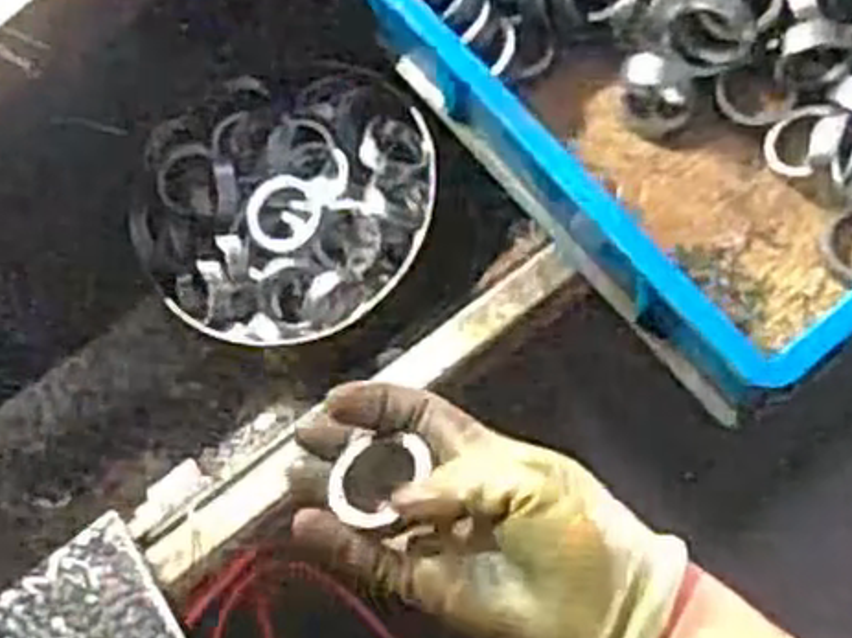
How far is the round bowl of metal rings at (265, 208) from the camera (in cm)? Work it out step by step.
Edge pixels: (130, 208), (435, 208)
True size ~ 19.4 cm
Size in pixels = 435 - 130 = 305 px
Focal length ~ 1260 px
Distance = focal length * true size / size in pixels = 1260 * 19.4 / 305 = 80.1 cm
